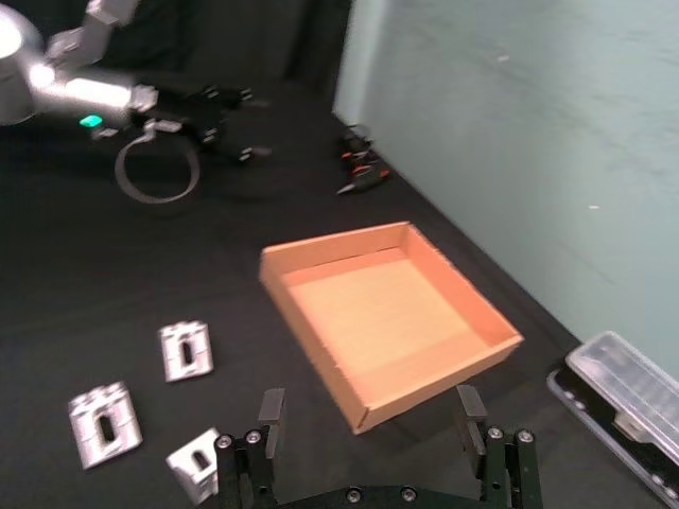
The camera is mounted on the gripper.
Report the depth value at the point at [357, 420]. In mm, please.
341 millimetres
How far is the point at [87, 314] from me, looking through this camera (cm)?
36.8 centimetres
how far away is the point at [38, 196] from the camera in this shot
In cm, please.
46.1 centimetres
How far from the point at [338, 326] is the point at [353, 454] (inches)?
5.2 inches
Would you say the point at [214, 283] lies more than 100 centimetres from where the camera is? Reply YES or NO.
NO
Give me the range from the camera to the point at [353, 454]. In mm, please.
334 millimetres
